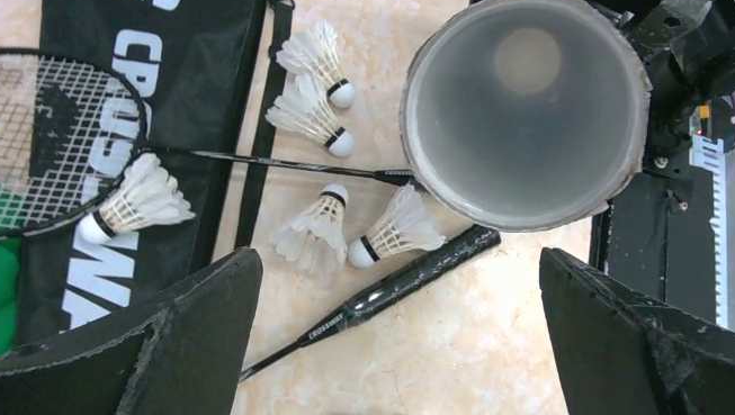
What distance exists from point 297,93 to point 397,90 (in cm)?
12.5

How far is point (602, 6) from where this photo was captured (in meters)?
0.261

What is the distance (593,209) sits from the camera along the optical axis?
13.5 cm

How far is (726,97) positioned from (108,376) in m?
0.704

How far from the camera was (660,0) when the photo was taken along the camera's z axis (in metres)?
0.226

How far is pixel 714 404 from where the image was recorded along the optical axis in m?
0.065

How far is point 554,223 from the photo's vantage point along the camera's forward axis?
139 millimetres

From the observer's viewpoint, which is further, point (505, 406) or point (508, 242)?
point (508, 242)

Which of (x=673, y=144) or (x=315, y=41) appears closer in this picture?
(x=315, y=41)

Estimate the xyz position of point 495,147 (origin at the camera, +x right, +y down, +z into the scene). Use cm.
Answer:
(4.0, -1.8, 14.7)

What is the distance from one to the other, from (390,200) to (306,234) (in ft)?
0.289

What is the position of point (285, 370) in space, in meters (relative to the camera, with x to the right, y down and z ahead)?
(-0.068, 0.136, 0.414)

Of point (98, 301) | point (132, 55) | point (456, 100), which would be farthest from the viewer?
point (132, 55)

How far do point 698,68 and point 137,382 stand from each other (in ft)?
1.722

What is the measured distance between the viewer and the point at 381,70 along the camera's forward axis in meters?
0.540

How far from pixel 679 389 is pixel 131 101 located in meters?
0.505

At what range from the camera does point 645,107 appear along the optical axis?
0.118 m

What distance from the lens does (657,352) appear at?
0.079m

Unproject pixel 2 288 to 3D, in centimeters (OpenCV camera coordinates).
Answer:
(-28.3, 6.3, 39.5)

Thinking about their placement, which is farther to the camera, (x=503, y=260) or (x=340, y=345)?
(x=503, y=260)

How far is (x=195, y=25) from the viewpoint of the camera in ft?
1.709

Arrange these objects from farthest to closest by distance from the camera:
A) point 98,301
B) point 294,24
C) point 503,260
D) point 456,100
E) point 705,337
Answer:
1. point 294,24
2. point 503,260
3. point 98,301
4. point 456,100
5. point 705,337

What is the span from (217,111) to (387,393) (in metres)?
0.310
